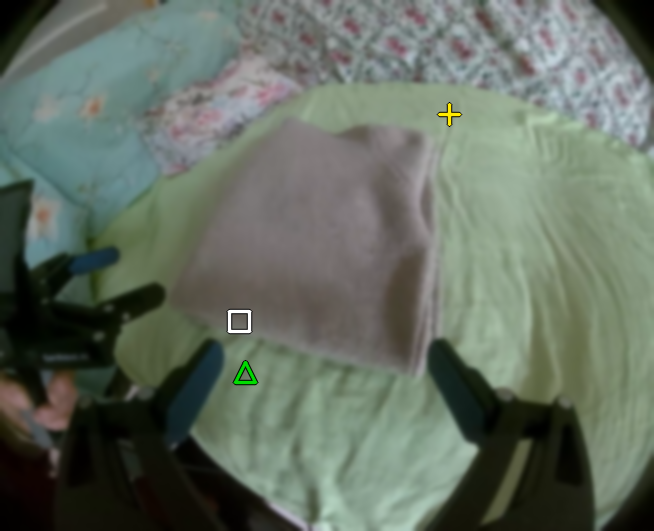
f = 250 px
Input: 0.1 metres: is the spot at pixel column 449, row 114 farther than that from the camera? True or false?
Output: true
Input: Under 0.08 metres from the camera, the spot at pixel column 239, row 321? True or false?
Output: false
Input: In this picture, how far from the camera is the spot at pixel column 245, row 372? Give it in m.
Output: 0.186 metres
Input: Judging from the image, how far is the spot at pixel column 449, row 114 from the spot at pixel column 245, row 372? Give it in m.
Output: 0.477 metres
